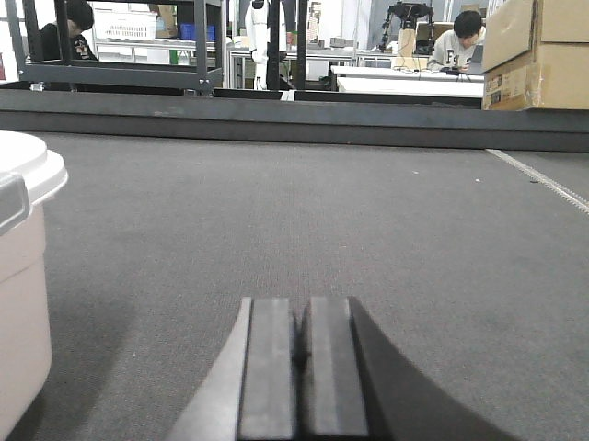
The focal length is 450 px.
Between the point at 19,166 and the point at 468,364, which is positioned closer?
the point at 19,166

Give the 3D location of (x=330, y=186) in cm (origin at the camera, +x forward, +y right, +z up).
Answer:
(69.8, 5.3, 3.2)

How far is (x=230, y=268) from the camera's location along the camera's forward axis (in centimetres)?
44.9

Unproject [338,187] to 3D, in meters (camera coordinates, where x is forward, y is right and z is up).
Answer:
(0.690, 0.063, 0.029)

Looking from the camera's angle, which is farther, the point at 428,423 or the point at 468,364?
the point at 468,364

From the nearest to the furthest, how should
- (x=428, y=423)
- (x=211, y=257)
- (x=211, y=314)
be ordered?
(x=428, y=423) < (x=211, y=314) < (x=211, y=257)

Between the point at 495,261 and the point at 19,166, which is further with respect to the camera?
the point at 495,261

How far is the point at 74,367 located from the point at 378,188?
0.48 m

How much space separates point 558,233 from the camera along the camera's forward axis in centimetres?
54.3

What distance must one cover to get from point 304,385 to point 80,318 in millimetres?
341

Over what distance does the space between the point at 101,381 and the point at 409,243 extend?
339 millimetres

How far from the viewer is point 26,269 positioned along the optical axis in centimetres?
23.9

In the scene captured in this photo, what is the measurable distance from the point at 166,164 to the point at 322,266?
1.425ft

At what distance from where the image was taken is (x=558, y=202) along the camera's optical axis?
0.64 metres

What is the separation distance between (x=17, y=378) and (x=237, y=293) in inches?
7.56

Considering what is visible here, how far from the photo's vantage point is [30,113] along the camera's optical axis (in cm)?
92.0

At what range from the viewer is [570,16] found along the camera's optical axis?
31.46 inches

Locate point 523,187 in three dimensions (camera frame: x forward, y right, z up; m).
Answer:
(0.702, 0.346, 0.029)

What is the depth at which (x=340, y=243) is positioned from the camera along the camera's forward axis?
0.51 meters

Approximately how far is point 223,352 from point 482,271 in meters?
0.41

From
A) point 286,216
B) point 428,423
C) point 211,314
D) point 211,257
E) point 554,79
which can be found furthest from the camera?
point 554,79

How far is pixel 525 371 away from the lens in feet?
1.06

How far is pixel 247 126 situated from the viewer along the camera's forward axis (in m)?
0.92
